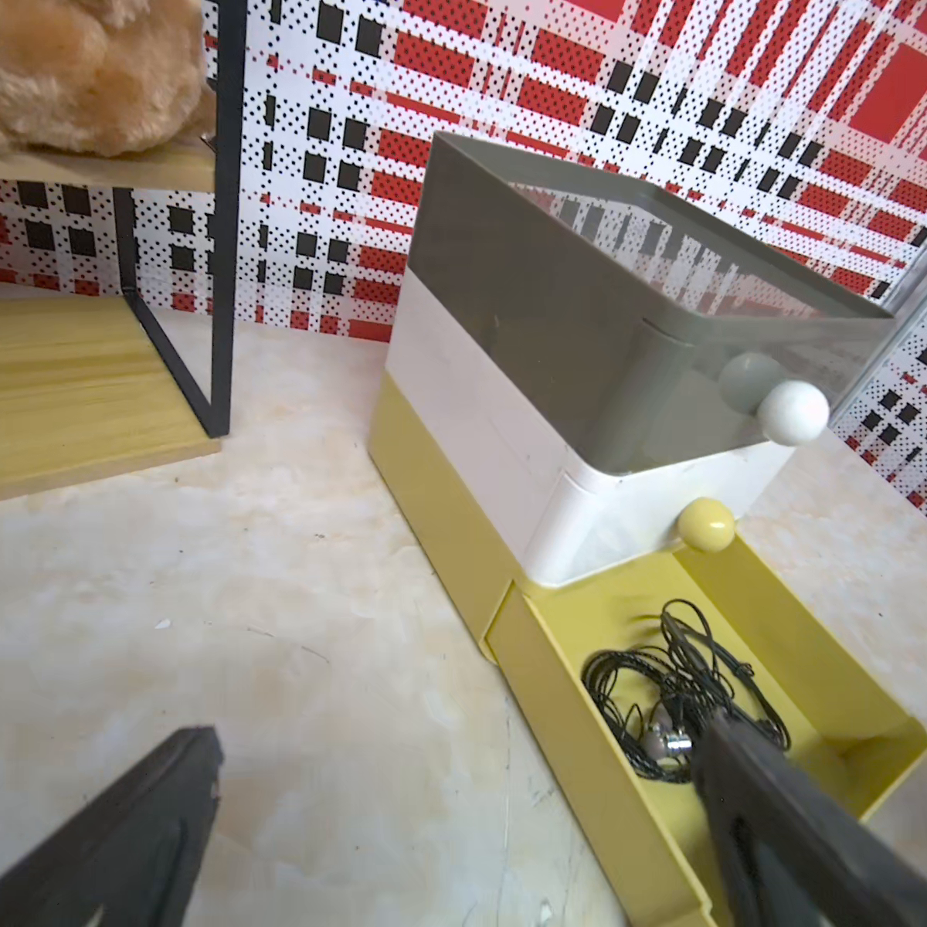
1. What's the left-right separation from the fingertips to the white knob at (792, 410)?
[1] 0.149 m to the left
[2] 0.149 m to the right
[2] 0.149 m to the right
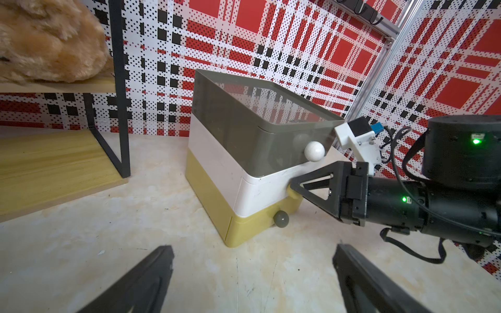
2. What's the left-right separation from the fingertips to the white knob at (314, 150)?
[1] 0.086 m to the right
[2] 0.086 m to the left
[1] 0.086 m to the right
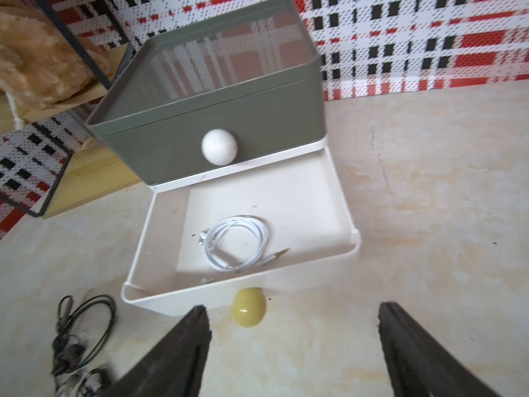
3. What's the left-right separation from the fingertips to the yellow knob?
[1] 0.036 m to the left
[2] 0.036 m to the right
[1] 0.036 m to the left
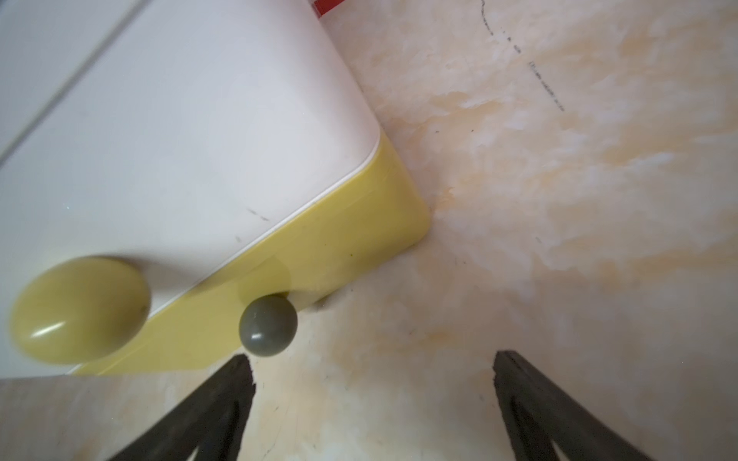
4. What's the left-right separation from the fingertips to the round grey knob?
[1] 0.052 m to the right
[2] 0.052 m to the left
[2] 0.052 m to the left
